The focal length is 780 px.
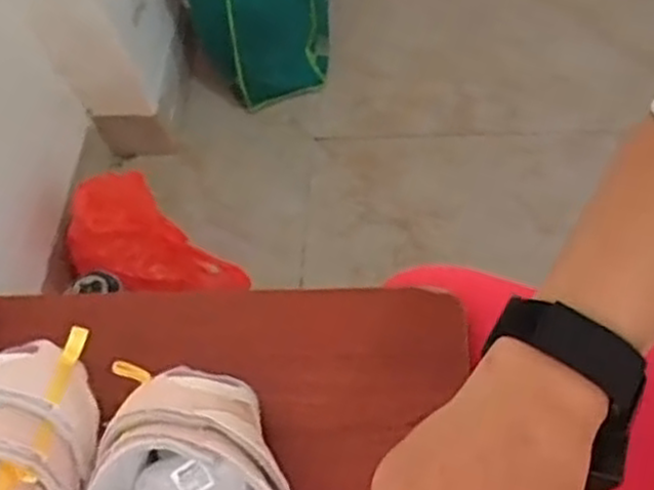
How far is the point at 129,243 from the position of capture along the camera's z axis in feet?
3.55

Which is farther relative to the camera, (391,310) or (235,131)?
(235,131)

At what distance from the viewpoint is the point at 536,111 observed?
1279mm

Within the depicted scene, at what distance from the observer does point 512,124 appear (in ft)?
4.21

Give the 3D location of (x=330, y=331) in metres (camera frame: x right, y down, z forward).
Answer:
(0.004, 0.062, 0.566)

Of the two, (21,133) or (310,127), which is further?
(310,127)

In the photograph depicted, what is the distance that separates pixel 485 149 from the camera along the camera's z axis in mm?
1295

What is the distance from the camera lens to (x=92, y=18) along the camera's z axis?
3.705ft

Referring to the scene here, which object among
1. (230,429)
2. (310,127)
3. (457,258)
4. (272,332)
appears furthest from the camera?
(310,127)

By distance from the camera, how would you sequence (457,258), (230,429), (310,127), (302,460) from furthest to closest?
(310,127) → (457,258) → (302,460) → (230,429)

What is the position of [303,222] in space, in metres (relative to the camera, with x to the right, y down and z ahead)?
(-0.034, -0.035, 1.230)

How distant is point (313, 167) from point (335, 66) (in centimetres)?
22.3

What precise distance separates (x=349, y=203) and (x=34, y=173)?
495 mm

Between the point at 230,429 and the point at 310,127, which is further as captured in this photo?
the point at 310,127

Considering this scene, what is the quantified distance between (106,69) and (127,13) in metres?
0.09

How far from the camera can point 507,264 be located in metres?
1.20

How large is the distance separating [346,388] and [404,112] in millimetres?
879

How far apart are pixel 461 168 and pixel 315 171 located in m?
0.24

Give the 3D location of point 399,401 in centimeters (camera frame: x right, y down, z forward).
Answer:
(4.9, 10.4, 52.5)

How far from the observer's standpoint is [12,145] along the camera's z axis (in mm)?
1236

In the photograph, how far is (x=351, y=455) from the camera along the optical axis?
0.52 m

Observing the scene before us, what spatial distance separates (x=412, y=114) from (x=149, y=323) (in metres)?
0.86

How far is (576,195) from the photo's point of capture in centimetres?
125.3
